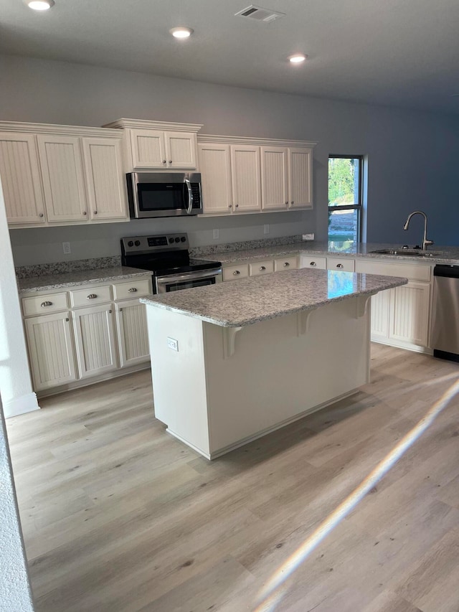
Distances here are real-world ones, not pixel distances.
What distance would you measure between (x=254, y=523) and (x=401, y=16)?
11.5ft

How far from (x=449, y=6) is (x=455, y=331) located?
8.07ft

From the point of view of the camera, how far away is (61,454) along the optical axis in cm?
279

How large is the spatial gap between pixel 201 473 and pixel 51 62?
3571mm

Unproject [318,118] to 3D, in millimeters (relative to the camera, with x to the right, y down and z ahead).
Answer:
(1162, -2455, 5969)

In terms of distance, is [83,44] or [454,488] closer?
[454,488]

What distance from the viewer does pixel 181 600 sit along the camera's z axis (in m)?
1.71

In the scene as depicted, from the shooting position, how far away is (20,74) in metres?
3.76

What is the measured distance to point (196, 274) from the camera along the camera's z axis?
429 centimetres

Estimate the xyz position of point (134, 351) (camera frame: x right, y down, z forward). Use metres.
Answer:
(-0.84, 0.41, 4.03)

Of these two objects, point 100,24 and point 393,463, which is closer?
point 393,463

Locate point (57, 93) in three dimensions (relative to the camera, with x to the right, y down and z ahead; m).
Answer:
(-1.50, -1.84, 3.95)

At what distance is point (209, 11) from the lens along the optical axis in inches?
120

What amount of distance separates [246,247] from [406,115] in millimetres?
3733

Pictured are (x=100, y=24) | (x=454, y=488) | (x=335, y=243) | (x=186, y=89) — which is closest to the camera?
(x=454, y=488)

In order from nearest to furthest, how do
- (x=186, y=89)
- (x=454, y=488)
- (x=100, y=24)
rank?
(x=454, y=488)
(x=100, y=24)
(x=186, y=89)

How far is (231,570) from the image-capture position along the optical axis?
1.84 meters

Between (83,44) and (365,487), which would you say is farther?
(83,44)

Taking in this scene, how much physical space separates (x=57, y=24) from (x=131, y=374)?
108 inches

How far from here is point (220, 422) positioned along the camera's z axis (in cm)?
261

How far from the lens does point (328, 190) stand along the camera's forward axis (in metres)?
6.31

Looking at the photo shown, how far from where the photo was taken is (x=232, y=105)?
5.14 m

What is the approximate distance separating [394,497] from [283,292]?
1.27 m
